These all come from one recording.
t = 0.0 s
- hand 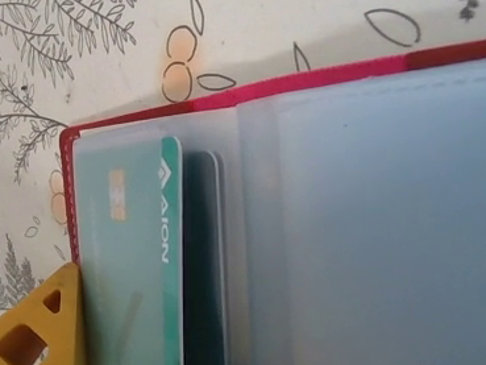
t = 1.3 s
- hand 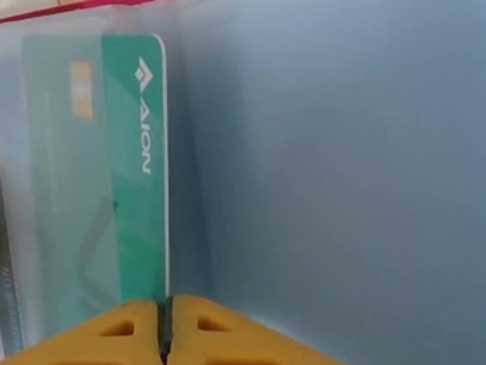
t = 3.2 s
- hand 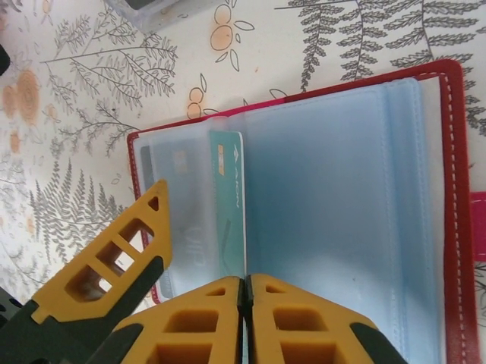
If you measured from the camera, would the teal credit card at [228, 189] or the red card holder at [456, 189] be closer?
red card holder

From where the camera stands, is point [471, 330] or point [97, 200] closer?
point [471, 330]

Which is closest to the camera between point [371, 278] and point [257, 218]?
point [371, 278]

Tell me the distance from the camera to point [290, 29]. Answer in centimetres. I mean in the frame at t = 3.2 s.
11.8

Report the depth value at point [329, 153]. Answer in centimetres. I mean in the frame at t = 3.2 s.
10.7

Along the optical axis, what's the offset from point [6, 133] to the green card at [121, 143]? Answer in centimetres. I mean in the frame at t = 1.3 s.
-2.5

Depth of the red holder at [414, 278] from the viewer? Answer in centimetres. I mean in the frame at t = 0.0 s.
7.8

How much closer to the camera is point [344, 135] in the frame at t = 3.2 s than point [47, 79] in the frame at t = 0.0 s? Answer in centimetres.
4.7

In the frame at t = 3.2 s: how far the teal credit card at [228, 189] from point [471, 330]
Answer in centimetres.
9.2

